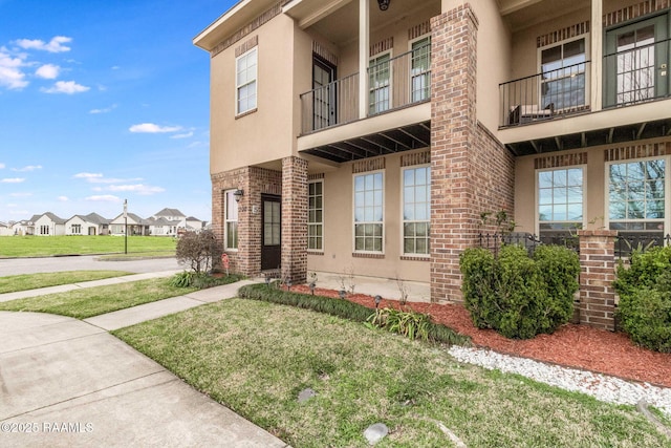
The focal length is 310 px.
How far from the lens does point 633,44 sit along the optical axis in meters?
6.62

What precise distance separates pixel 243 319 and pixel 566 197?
24.2ft

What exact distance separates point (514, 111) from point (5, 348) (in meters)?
9.94

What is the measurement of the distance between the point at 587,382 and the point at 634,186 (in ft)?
18.7

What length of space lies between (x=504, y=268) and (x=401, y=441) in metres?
2.63

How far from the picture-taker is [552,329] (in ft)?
13.4

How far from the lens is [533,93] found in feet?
25.1

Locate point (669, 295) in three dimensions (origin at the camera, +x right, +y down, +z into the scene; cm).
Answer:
(365, 78, 344)

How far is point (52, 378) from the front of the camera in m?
3.30

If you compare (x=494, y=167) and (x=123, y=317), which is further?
(x=494, y=167)

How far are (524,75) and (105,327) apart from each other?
33.6 ft

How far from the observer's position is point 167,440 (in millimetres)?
2291

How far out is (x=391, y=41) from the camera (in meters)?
8.52

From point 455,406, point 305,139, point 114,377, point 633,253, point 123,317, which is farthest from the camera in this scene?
point 305,139

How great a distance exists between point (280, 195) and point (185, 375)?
7069 millimetres

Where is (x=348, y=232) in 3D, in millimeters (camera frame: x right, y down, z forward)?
(395, 253, 9484)

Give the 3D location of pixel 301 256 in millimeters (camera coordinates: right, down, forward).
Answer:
(-880, 839, 8125)

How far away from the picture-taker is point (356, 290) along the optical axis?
7160 mm

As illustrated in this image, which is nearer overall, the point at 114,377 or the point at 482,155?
the point at 114,377

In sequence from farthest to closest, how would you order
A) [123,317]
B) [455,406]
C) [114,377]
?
[123,317] > [114,377] > [455,406]

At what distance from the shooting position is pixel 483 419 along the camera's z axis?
7.95 ft

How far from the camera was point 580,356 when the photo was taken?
3.48 metres

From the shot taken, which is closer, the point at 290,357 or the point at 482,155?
the point at 290,357
